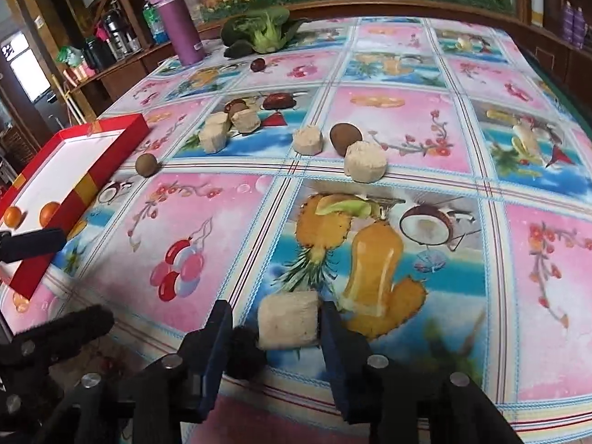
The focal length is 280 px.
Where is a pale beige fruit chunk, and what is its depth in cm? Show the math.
Position in the image: (288, 320)
Edges: (288, 291), (290, 349)
Size in the image = √((290 - 288)² + (349 - 291)²) = 58 px
True size ≈ 2.6 cm
Depth = focal length · true size / size in the image = 280 · 2.6 / 58 = 12.6 cm
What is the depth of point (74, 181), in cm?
29.4
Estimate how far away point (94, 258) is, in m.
0.20
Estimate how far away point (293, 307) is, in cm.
11.6
